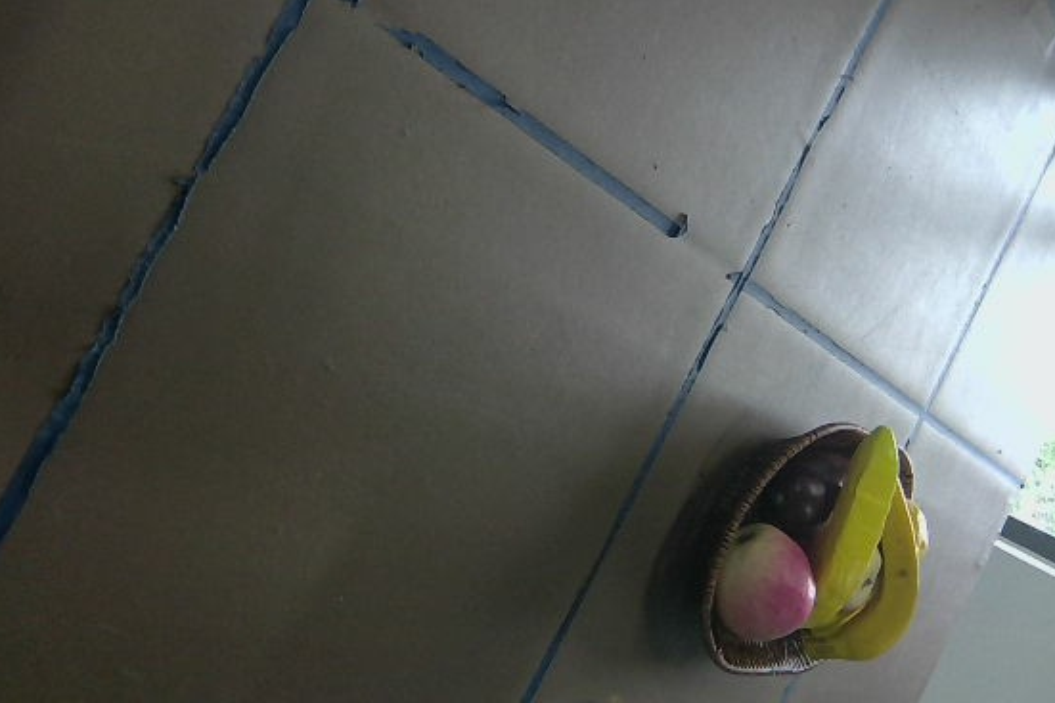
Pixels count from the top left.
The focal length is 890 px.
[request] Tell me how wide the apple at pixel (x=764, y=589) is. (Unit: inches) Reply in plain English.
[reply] Width-wise, the apple at pixel (x=764, y=589) comes in at 2.9 in.
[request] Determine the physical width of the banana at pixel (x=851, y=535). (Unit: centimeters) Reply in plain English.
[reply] Measured across, the banana at pixel (x=851, y=535) comes to 3.9 cm.
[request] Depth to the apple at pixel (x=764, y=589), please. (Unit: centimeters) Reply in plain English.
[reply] Looking through the camera, the apple at pixel (x=764, y=589) is about 65.5 cm away.
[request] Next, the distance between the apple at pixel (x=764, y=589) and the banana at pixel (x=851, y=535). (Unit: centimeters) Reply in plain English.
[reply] The 3D distance between the apple at pixel (x=764, y=589) and the banana at pixel (x=851, y=535) comes to 8.6 cm.
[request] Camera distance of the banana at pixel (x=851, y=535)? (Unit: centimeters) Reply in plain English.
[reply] In this image, the depth of the banana at pixel (x=851, y=535) is roughly 68.7 cm.
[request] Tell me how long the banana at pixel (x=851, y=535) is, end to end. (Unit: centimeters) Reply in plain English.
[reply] In the real world, the longest dimension of the banana at pixel (x=851, y=535) is about 16.9 cm.
